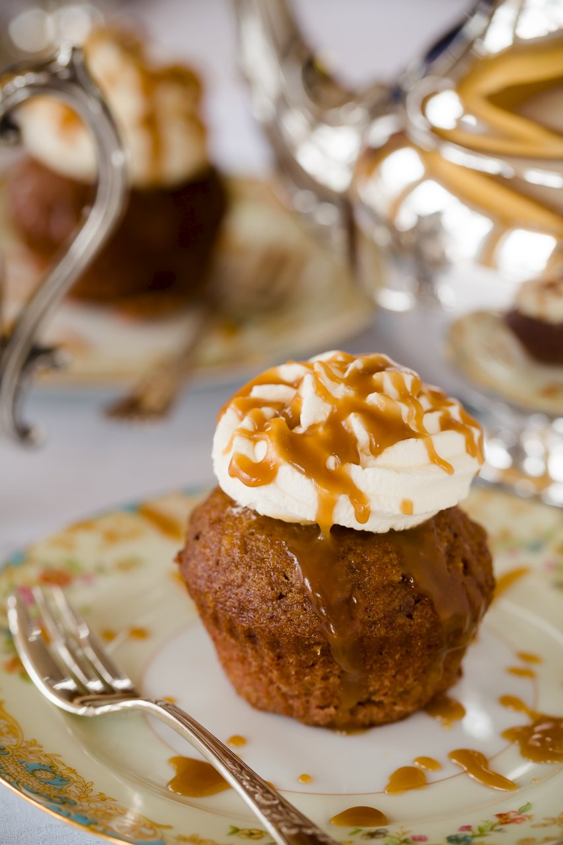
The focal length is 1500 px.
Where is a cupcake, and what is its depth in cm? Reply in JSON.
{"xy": [339, 541], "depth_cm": 31.4}
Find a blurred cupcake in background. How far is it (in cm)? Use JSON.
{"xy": [155, 176], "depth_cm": 49.5}
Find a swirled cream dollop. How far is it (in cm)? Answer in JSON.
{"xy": [344, 445], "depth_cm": 30.9}
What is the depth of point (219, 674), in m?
0.339
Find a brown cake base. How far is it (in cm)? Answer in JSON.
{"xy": [295, 633], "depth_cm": 31.3}
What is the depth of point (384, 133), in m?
0.410
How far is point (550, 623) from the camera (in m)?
0.350
